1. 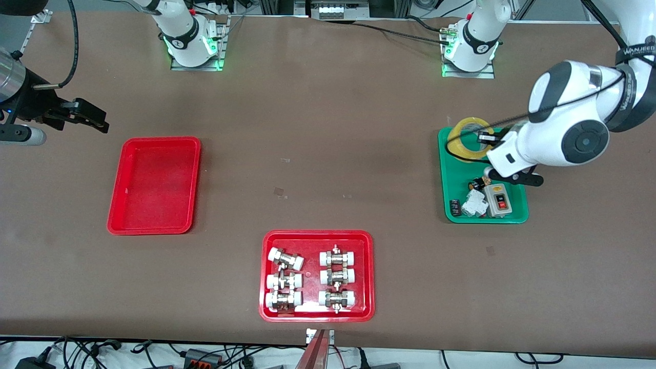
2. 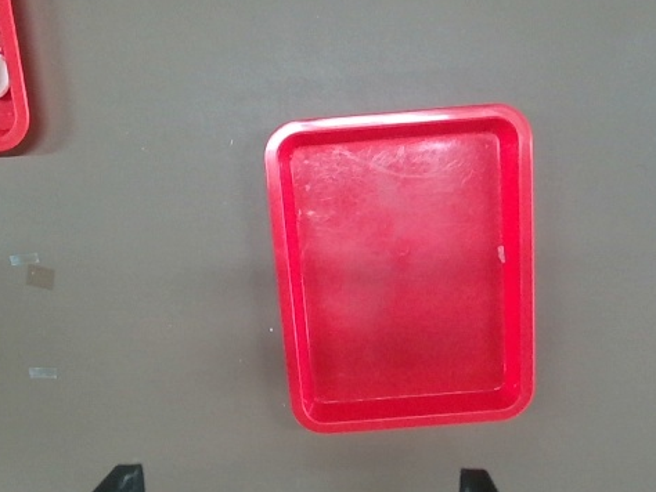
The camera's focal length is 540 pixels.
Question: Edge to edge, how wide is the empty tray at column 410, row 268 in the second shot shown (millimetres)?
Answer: 267 mm

